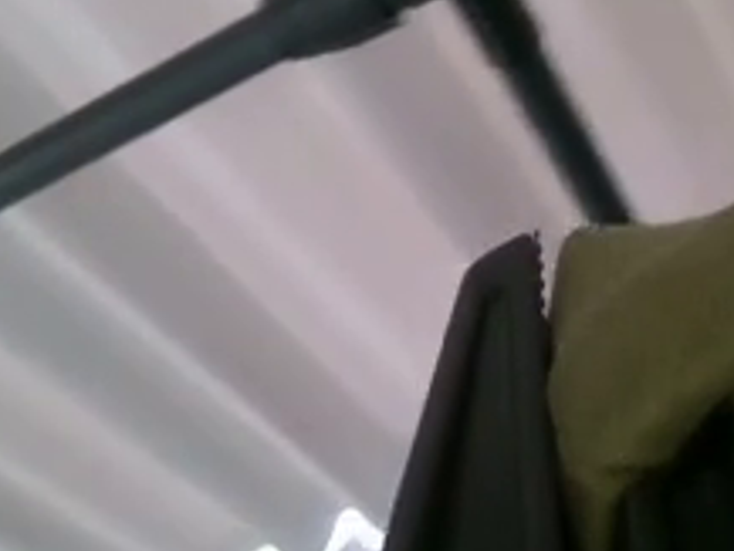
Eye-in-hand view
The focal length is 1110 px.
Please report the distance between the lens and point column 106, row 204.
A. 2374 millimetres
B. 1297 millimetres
B
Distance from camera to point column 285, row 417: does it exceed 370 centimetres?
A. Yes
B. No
B
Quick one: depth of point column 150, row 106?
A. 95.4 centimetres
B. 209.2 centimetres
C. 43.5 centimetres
C
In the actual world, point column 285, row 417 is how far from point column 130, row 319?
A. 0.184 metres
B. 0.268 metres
B
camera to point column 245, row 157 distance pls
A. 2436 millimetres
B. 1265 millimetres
B
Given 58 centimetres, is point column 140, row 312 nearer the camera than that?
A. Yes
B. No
B
